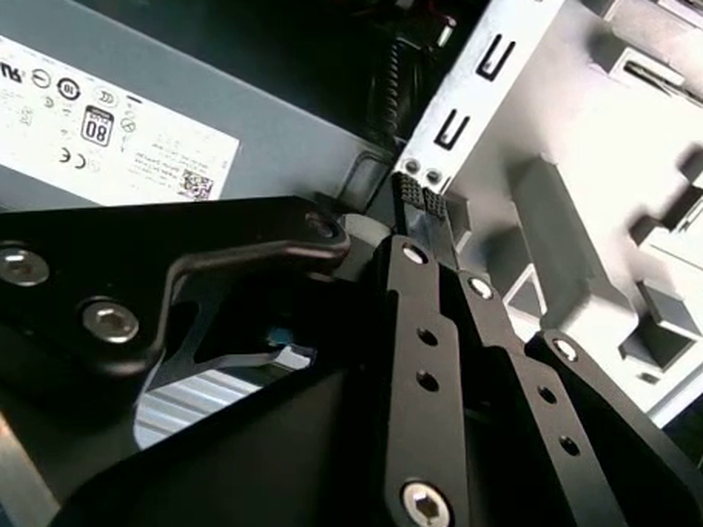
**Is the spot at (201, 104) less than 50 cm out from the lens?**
Yes.

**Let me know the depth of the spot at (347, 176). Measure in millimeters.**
Around 196 mm.

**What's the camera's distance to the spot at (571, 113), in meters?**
I'd estimate 0.336 m.

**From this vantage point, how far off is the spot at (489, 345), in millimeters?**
I'd estimate 111 mm.

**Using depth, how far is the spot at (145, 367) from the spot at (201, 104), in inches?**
~5.2 in

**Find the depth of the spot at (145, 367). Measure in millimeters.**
The camera is 73 mm from the spot at (145, 367).

